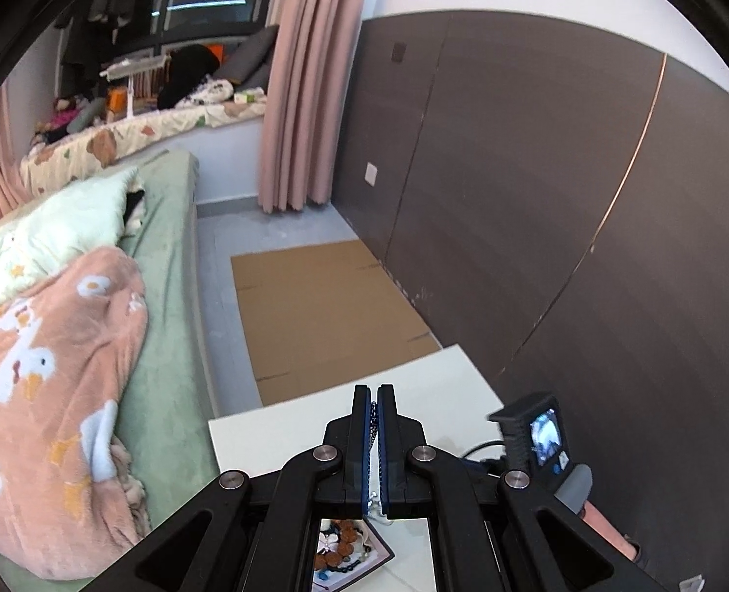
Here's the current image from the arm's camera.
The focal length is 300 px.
how far the surface at (x=594, y=494) from the surface at (x=337, y=565)
Tell me briefly.
Answer: approx 81.8 centimetres
Kindly provide the distance between the surface at (x=293, y=266) and the surface at (x=587, y=439). Tell me briefly.
Answer: Just about 131.3 centimetres.
i need the depth for the surface at (x=587, y=439)
Tell me briefly.
Answer: The depth is 58.8 centimetres.
